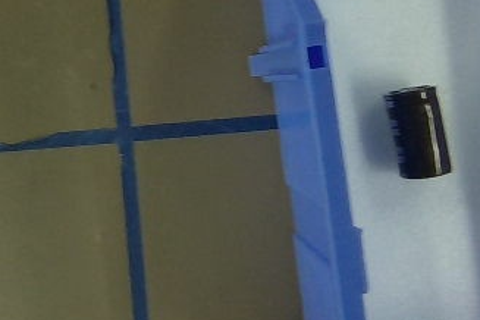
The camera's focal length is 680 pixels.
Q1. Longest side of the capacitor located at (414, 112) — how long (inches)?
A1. 2.1

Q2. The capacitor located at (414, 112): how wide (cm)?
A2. 2.8

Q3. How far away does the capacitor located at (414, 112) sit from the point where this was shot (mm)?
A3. 391

